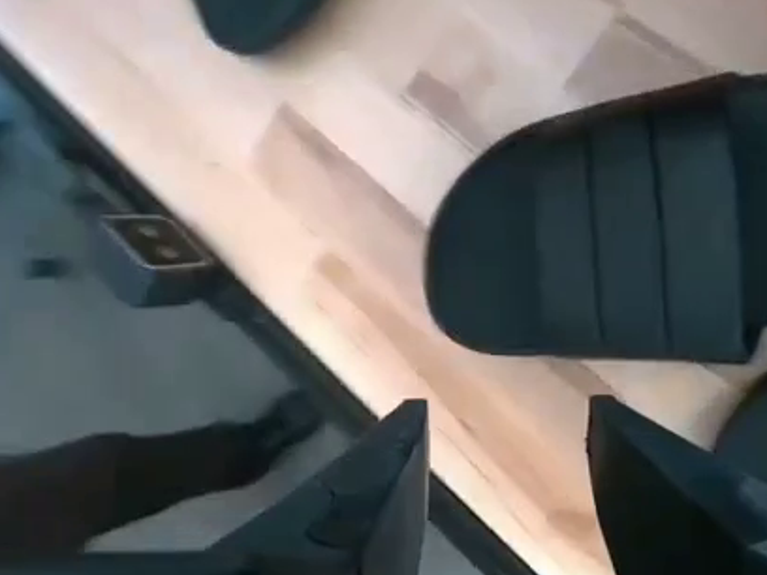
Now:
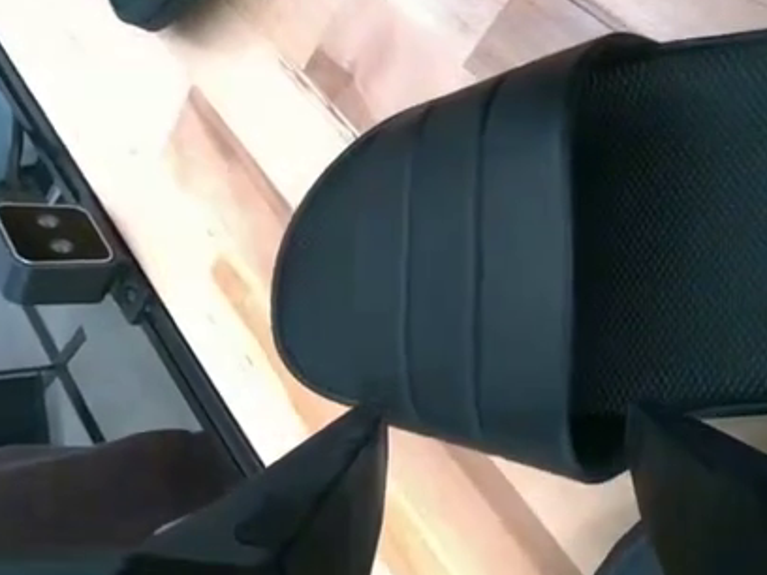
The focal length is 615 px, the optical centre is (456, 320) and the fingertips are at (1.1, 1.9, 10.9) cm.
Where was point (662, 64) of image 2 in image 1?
out of view
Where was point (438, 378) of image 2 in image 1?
[630, 314]
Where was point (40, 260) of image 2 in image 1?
[158, 265]
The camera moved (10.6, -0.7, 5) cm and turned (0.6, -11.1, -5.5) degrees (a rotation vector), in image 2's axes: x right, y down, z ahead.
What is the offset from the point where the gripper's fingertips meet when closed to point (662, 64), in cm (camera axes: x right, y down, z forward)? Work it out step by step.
In image 1: out of view, so can't triangulate
Depth ≈ 13.9 cm
Right of the camera = (x - centre x) × depth / focal length = (662 - 456) × 13.9 / 615 = 4.7 cm
Down from the camera = (y - centre y) × depth / focal length = (64 - 320) × 13.9 / 615 = -5.8 cm
Offset = (right, down, depth) - fingertips = (4.7, -5.8, 13.9) - (1.1, 1.9, 10.9) = (3.6, -7.7, 3.0) cm
If I closed now, would that point be between the fingertips? no
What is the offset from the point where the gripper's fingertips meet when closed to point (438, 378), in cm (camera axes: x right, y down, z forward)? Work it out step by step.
In image 1: (630, 314)
Lens distortion: small
With the camera's turn undone = (630, 314) rotated by (-0.6, 11.1, 5.5) degrees = (767, 344)
Shift in x = 767 - 438 = 329 px
Pixels from centre = 767 - 456 = 311 px
Depth = (focal length × move right - pixels from centre × move ahead) / shift = (615 × 10.6 - 311 × 5) / 329 = (6519 - 1555) / 329 = 4964 / 329 = 15.1 cm
Right of the camera = (x - centre x) × depth / focal length = (438 - 456) × 15.1 / 615 = -0.4 cm
Down from the camera = (y - centre y) × depth / focal length = (378 - 320) × 15.1 / 615 = 1.4 cm
Offset = (right, down, depth) - fingertips = (-0.4, 1.4, 15.1) - (1.1, 1.9, 10.9) = (-1.5, -0.5, 4.2) cm
If I closed now, would that point be between the fingertips? no
